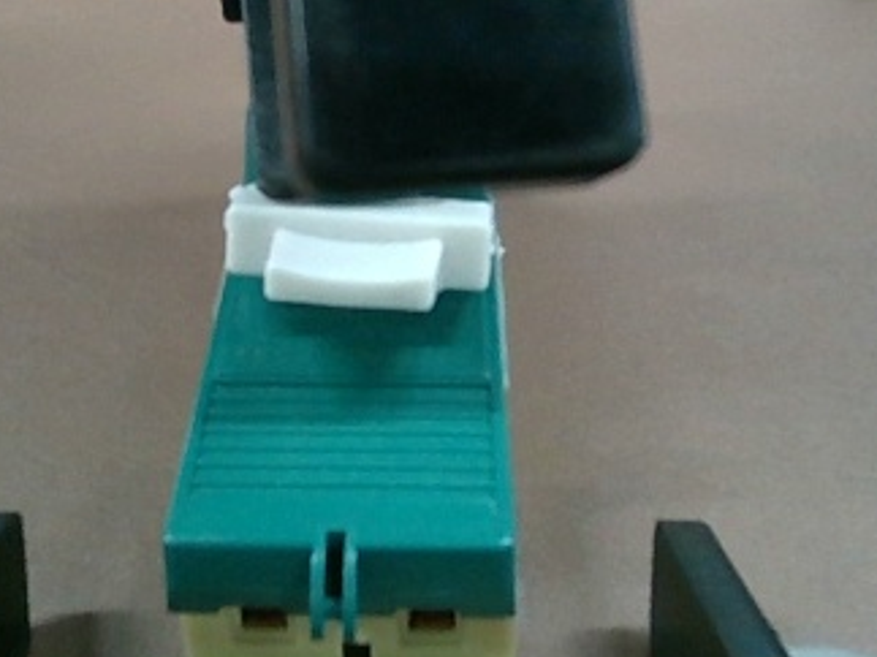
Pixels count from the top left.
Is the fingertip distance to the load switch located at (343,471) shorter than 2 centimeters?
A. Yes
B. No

B

